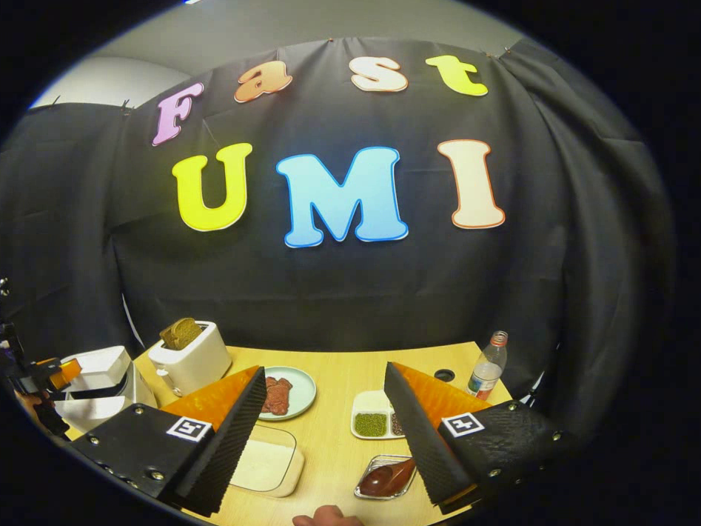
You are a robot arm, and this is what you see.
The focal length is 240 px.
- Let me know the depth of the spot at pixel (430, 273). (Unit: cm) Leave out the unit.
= 73.2
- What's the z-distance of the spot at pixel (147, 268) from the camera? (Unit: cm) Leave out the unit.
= 74.9
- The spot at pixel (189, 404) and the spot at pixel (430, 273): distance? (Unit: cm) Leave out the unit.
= 73.8
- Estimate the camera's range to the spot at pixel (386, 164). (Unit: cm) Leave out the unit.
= 68.4
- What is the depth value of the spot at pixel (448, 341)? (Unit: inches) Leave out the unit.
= 30.4
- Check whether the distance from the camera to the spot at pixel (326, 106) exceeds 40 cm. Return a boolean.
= True
